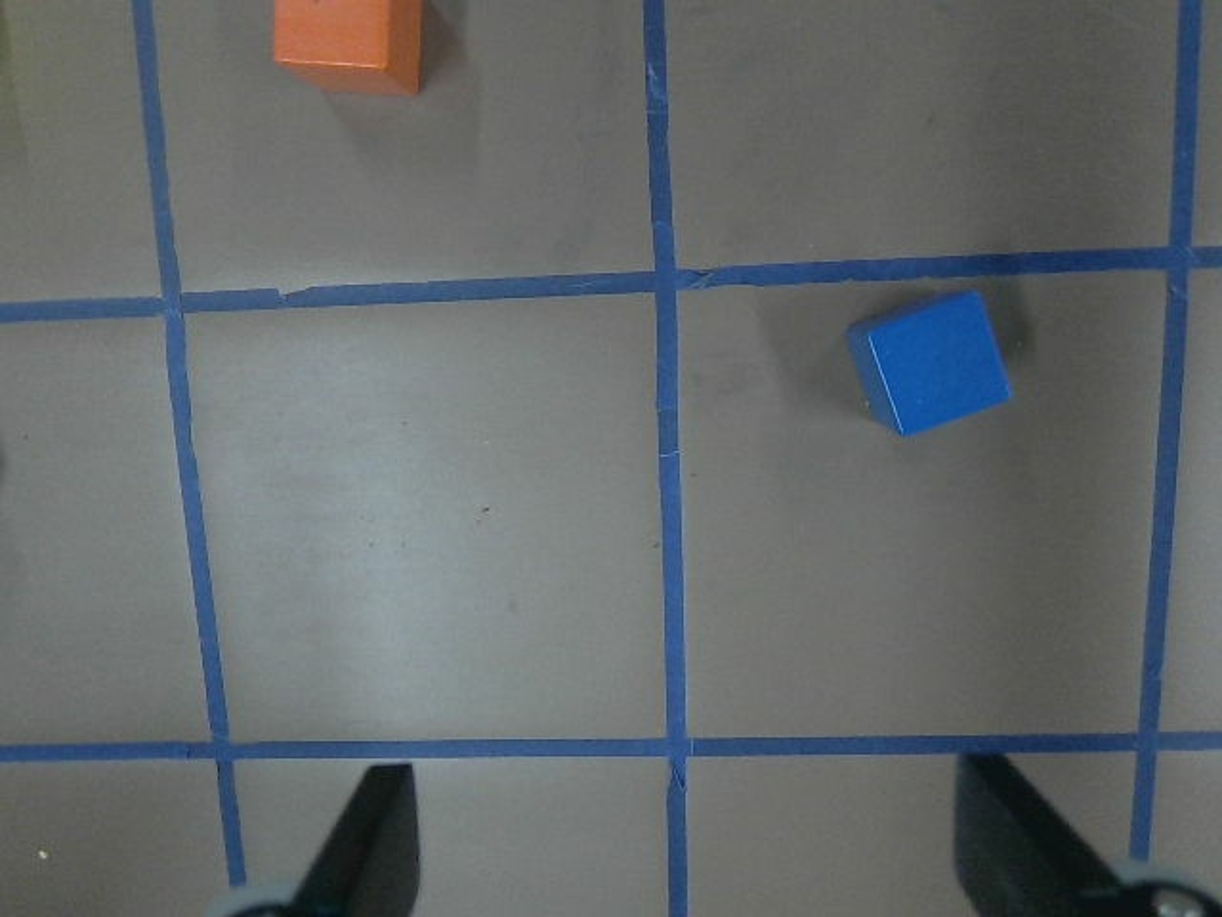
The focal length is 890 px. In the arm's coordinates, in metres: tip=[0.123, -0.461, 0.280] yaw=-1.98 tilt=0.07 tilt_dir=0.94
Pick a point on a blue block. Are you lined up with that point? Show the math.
Blue block: pixel (927, 358)
Where the gripper would land: (678, 518)
Error right in the picture ≈ 0.106 m
Error up in the picture ≈ 0.075 m
Picture right, in the arm's axes = (cos(yaw), sin(yaw)) = (cos(-1.98), sin(-1.98)) = (-0.398, -0.917)
Picture up, in the arm's axes = (-sin(yaw), cos(yaw)) = (0.917, -0.398)
Move = error right · picture right + error up · picture up = 0.106 · (-0.398, -0.917) + 0.075 · (0.917, -0.398) = (0.027, -0.127) m
Target = tip + move = (0.123, -0.461) + (0.027, -0.127) = (0.150, -0.588) m
Distance to move = √(0.027² + (-0.127)²) = 0.130 m
Lined up (within 0.02 m)? 0.130 ≥ 0.02, so no
